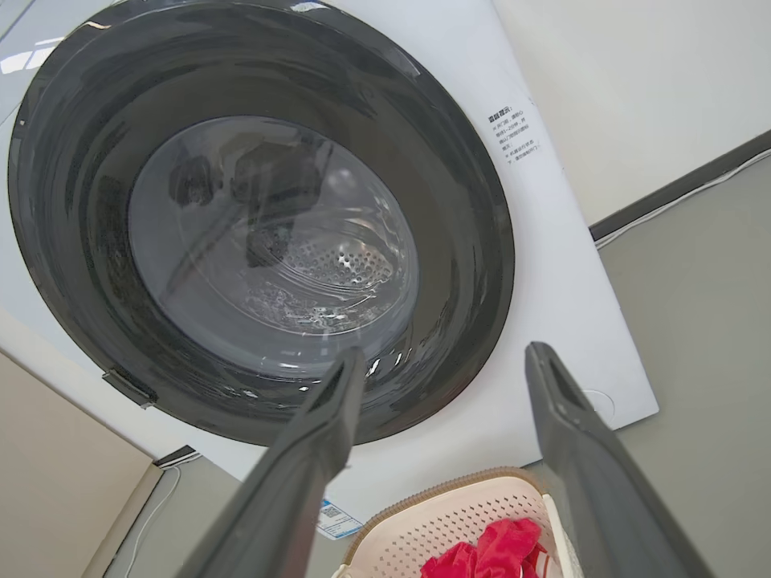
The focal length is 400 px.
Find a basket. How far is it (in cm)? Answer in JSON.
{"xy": [442, 518], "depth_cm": 51.2}
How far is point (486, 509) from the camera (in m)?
0.50
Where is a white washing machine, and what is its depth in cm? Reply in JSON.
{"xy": [249, 187], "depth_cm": 40.0}
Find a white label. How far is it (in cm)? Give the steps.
Location: (509, 123)
Edges: (503, 107), (524, 158)
Span in pixels = √((524 − 503)² + (158 − 107)²) = 55 px
Physical span ≈ 4.5 cm
Distance = focal length × physical span ÷ span in pixels = 400 × 4.5 ÷ 55 = 32.7 cm
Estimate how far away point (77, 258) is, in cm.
37.7
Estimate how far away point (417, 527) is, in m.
0.52
